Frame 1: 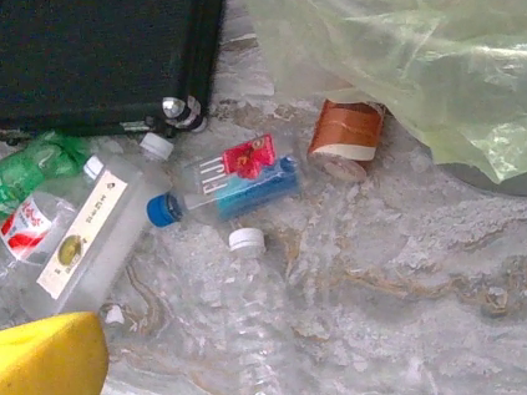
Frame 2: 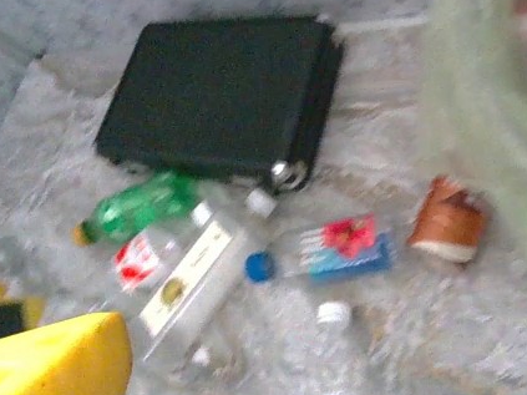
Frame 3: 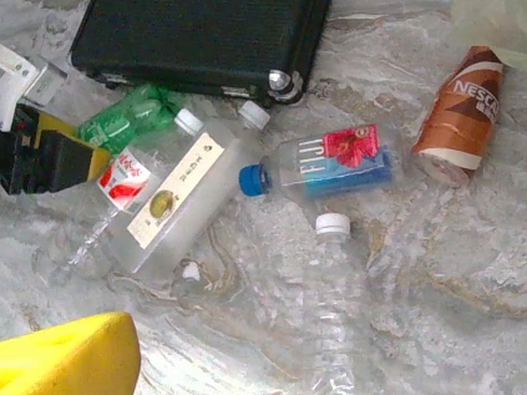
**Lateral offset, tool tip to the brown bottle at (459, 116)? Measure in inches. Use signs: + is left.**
-4.1

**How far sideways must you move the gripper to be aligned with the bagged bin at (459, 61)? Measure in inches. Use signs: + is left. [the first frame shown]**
-1.6

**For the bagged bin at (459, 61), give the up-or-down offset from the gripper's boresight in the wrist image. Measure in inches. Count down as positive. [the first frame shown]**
-1.2

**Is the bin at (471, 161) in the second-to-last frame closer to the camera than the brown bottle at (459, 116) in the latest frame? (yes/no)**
yes

